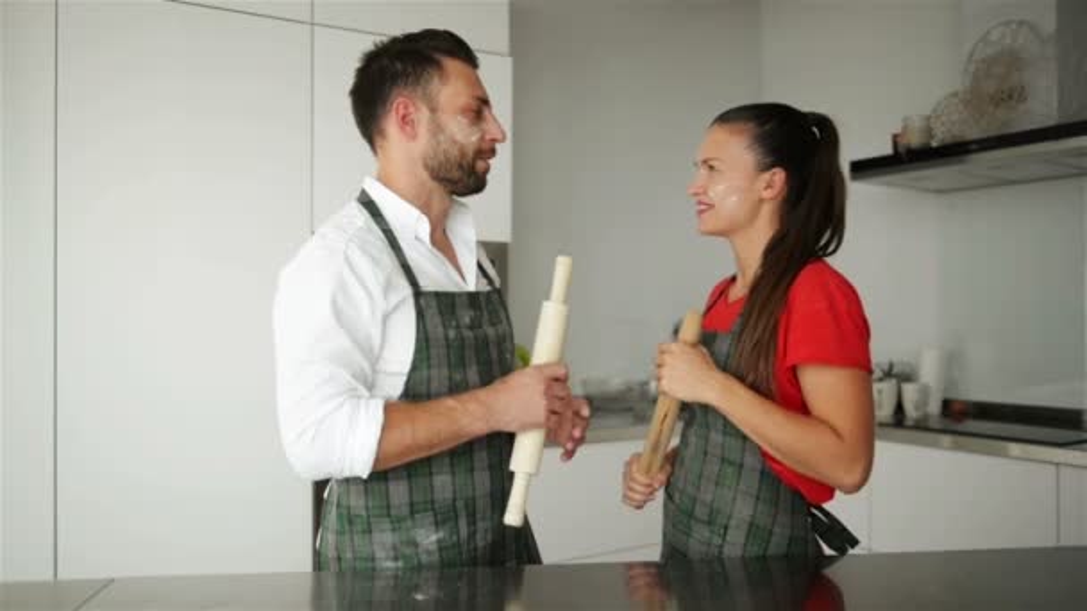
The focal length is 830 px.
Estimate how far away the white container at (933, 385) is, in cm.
302.1
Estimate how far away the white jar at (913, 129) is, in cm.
276.6
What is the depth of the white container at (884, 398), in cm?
300.0
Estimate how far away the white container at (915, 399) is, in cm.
297.5
